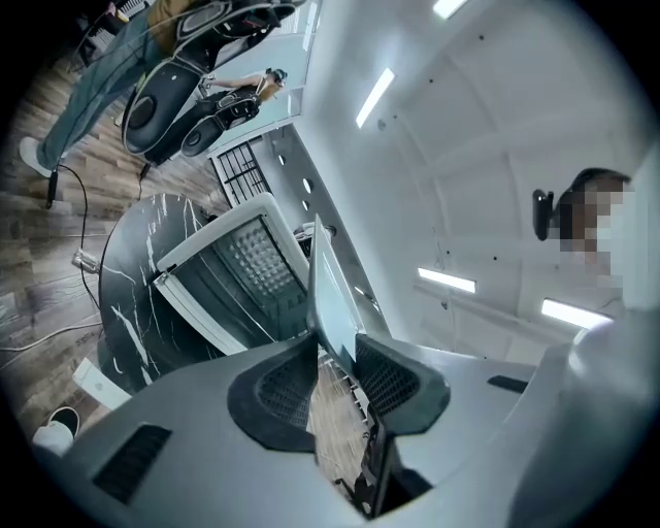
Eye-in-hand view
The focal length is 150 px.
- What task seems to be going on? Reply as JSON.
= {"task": "using a gripper to handle a pale-framed object on a round table"}
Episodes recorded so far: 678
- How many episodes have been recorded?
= 678 episodes
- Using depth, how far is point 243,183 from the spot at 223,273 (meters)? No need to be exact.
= 3.6
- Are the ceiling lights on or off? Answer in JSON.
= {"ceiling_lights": "on"}
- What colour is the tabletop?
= Black with white veins
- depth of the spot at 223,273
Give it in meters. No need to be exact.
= 0.4
